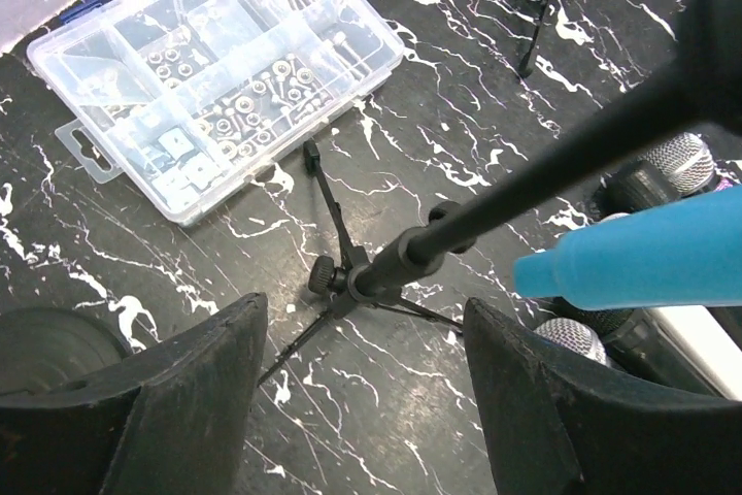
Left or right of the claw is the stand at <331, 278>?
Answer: It's left for the stand at <331, 278>.
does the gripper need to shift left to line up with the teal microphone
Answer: No
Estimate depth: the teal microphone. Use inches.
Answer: It's roughly 4.8 in from the lens.
